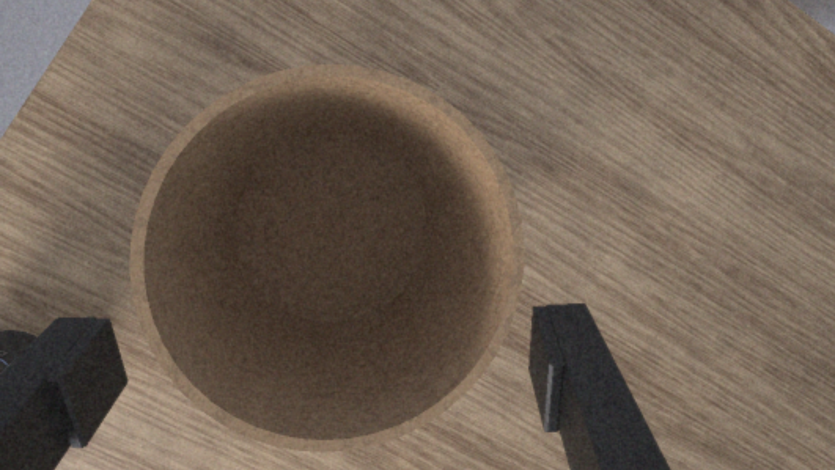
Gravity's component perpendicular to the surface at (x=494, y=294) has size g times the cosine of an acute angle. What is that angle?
90°
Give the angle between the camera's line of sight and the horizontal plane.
80°
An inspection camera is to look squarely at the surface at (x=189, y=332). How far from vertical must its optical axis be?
89°
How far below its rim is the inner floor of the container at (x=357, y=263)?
15.0 centimetres
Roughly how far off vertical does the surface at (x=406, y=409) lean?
0°
